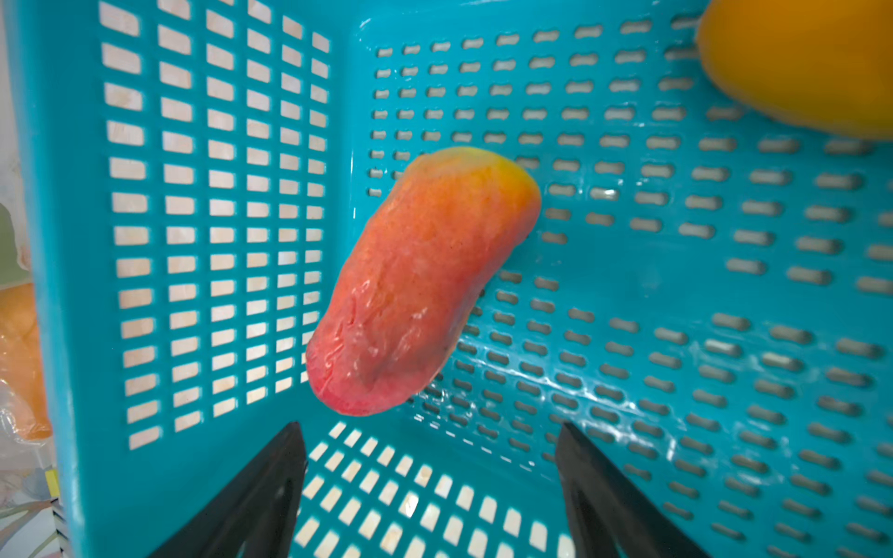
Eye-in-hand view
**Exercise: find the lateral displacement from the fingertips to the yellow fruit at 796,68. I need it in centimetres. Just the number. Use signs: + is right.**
9

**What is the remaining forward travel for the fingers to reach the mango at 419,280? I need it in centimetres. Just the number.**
2

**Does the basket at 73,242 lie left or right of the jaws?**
left

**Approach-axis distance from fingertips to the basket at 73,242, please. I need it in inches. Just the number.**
1

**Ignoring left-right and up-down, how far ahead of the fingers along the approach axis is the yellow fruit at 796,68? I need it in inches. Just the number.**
1

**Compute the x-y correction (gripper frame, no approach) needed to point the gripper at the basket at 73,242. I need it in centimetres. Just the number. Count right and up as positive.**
(-12, 5)

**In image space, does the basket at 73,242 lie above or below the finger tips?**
above

